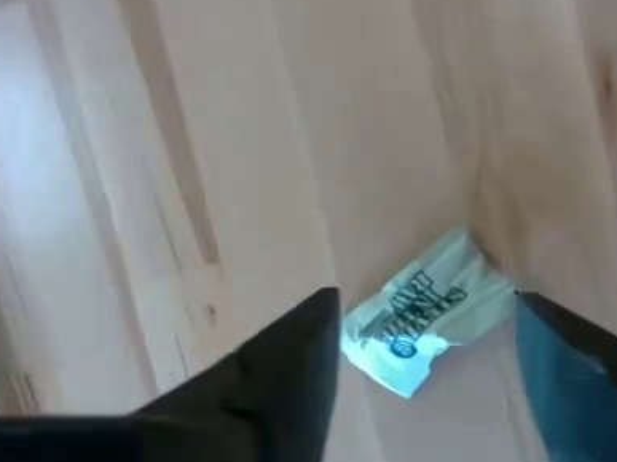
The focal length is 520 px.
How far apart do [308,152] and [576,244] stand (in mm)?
90

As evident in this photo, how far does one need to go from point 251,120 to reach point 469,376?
0.371ft

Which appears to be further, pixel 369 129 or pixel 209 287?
pixel 209 287

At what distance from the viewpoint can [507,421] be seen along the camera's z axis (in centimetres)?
15.8

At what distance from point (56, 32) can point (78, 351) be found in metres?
0.127

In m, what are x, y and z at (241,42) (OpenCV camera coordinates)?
(-0.022, -0.064, 0.180)

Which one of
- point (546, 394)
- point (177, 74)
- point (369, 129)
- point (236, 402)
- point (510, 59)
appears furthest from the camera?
point (177, 74)

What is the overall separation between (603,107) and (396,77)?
0.062 metres

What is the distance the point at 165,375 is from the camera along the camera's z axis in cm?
21.3

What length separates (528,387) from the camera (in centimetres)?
9.4

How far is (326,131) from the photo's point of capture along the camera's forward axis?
172mm

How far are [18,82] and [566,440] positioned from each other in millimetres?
232

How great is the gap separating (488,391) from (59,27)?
8.08 inches

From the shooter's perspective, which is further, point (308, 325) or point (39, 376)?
point (39, 376)

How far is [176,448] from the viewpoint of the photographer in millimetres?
41

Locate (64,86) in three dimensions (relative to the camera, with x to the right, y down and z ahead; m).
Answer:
(-0.092, -0.056, 0.214)

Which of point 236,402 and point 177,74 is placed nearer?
point 236,402

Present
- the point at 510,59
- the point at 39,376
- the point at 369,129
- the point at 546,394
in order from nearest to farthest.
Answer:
1. the point at 546,394
2. the point at 510,59
3. the point at 369,129
4. the point at 39,376

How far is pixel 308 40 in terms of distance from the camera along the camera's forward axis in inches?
6.69

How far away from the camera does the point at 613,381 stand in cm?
6.4

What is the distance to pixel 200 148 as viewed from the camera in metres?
0.193

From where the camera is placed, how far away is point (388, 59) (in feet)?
0.523

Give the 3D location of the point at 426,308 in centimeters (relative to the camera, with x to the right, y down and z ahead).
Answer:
(3.7, 2.4, 15.7)
